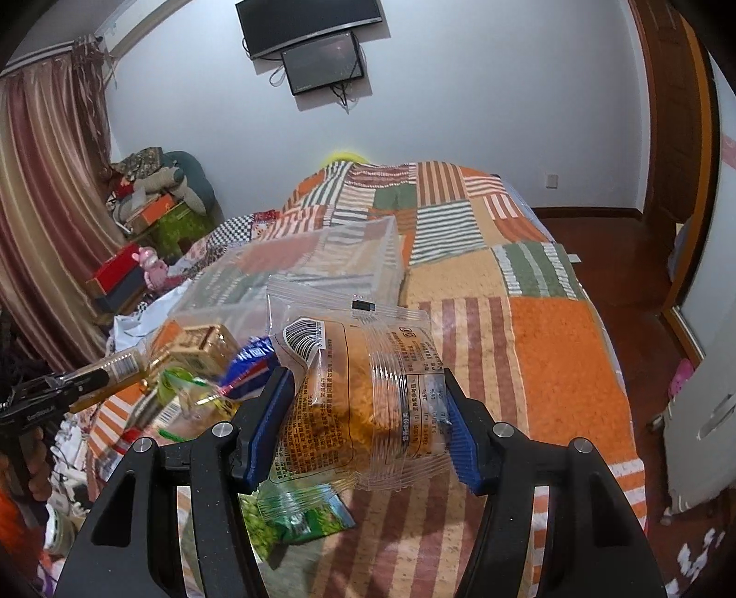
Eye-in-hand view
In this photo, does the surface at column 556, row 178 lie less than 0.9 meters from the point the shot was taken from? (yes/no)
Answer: No
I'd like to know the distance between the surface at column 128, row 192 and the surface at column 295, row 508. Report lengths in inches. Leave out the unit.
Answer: 84.7
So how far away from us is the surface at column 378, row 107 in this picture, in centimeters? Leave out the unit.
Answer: 127.4
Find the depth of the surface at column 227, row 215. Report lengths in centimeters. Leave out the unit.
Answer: 173.2
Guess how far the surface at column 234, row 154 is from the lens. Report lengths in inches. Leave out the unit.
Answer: 57.5
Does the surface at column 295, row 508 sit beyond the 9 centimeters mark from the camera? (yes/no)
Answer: Yes
